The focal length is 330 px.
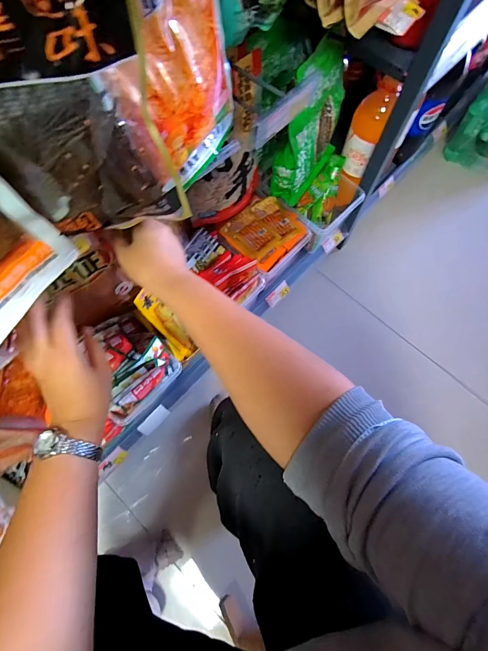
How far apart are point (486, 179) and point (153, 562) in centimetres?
146.8

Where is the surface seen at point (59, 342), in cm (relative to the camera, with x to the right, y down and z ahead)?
(-19.5, 1.8, 34.4)

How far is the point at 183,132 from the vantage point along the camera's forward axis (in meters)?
0.30

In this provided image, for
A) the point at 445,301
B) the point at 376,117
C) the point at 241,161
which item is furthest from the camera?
the point at 445,301

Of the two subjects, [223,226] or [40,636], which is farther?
[223,226]

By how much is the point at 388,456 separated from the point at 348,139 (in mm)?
690

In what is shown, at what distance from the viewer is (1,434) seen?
0.41 m

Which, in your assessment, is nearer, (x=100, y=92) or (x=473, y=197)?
(x=100, y=92)

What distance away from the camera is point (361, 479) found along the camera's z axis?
0.780 feet

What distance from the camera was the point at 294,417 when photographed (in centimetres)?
29.8

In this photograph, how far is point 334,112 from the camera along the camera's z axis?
629 mm

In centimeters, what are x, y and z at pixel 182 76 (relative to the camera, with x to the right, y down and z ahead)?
(-5.2, -21.2, 27.8)

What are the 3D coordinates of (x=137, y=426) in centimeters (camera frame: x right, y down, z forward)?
(-23.0, 21.7, 70.1)

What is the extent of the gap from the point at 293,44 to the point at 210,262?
0.40 m

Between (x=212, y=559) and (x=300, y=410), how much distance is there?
65.6 centimetres

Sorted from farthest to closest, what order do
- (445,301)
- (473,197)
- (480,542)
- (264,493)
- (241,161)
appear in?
(445,301)
(473,197)
(241,161)
(264,493)
(480,542)

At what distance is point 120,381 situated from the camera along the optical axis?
0.56 m

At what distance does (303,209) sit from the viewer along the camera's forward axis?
0.77 meters

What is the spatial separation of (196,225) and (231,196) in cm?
8.8

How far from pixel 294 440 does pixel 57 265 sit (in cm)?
27.2

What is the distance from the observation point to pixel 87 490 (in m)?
0.32

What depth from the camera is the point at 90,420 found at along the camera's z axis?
13.74 inches

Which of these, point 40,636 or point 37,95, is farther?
point 40,636
